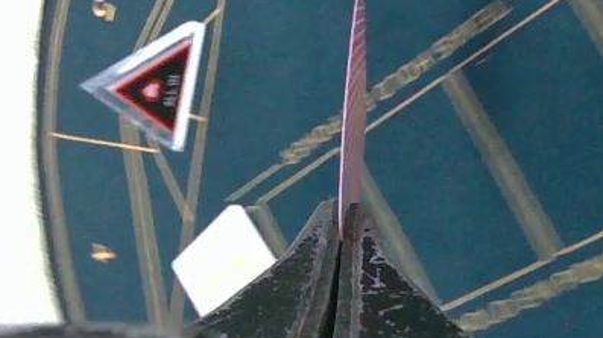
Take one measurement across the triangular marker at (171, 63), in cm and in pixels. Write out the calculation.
Actual size ≈ 6.4 cm
Edges: (130, 120), (200, 25)
Size in the image = sqrt((200 - 130)^2 + (120 - 25)^2) = 118 px
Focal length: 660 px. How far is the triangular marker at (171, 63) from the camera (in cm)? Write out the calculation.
Depth = focal length * actual size / size in the image = 660 * 6.4 / 118 = 35.8 cm
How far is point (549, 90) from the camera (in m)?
0.26
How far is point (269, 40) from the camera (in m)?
0.33
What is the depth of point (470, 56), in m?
0.28
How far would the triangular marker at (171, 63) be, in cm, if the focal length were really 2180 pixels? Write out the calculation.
Depth = focal length * actual size / size in the image = 2180 * 6.4 / 118 = 118.2 cm
